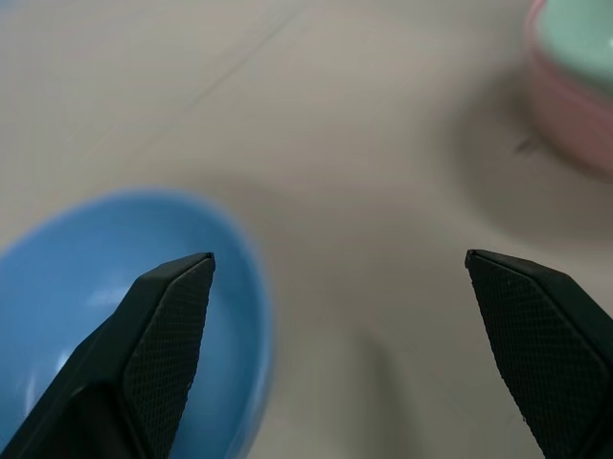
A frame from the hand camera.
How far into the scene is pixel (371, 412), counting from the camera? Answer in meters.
0.144
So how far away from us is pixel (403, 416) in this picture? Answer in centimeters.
13.8
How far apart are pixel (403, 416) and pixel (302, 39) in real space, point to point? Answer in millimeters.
281
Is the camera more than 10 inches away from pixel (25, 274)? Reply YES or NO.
NO
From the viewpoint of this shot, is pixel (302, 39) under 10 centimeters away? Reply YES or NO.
NO
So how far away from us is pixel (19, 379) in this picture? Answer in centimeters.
16.3
